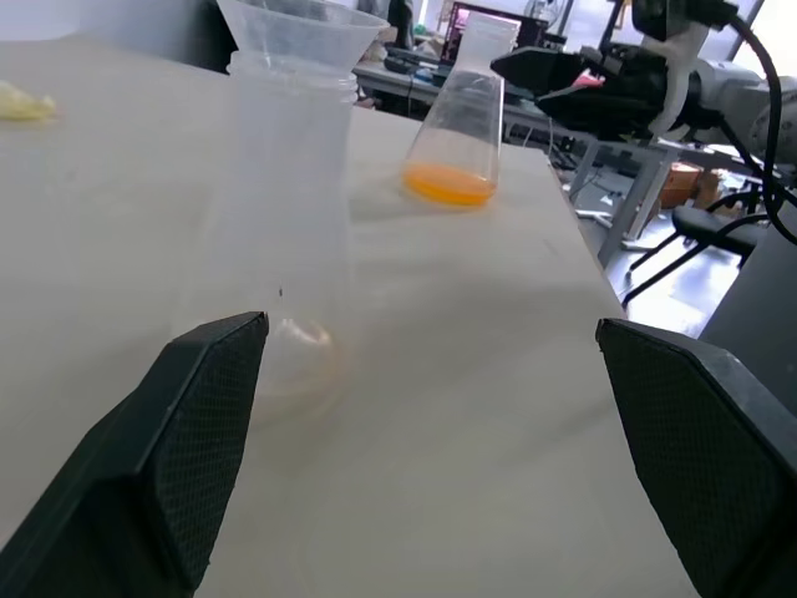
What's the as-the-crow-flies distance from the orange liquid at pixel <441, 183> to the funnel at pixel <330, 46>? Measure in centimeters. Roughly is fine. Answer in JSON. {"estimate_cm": 34}
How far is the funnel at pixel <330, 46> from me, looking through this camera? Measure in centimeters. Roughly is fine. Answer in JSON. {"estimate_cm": 14}
